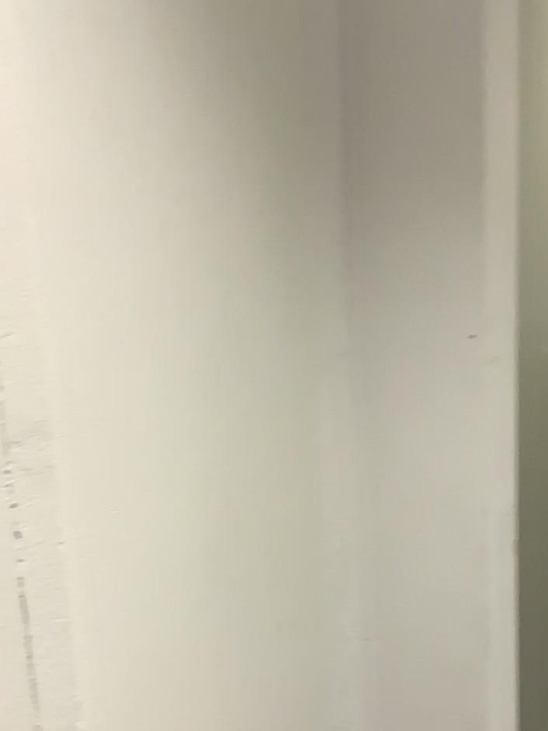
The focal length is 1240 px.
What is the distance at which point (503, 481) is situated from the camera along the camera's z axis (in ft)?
7.25

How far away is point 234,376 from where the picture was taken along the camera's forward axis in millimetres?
1980

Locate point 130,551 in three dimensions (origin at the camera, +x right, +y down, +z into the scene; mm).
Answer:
(-204, 264, 1756)

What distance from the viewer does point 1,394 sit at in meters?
1.47

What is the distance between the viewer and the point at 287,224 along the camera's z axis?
2082 millimetres

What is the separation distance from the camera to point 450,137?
206 cm

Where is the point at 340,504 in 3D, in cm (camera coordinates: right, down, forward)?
(12, 26, 228)

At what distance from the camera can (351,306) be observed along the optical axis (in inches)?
87.3

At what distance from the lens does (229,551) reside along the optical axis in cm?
200

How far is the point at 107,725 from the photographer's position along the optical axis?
5.65 ft

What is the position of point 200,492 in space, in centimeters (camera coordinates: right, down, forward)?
(-11, 20, 192)

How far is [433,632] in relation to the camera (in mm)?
2267
